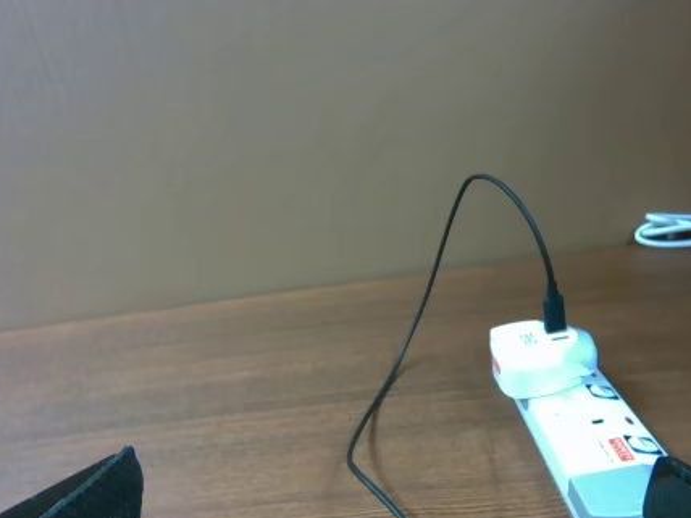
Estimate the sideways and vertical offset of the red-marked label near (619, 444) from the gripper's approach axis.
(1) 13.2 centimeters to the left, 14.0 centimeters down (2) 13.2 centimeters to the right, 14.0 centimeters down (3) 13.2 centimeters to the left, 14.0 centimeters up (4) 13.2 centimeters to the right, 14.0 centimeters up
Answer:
2
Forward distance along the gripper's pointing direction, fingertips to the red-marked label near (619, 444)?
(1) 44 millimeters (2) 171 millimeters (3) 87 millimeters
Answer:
2
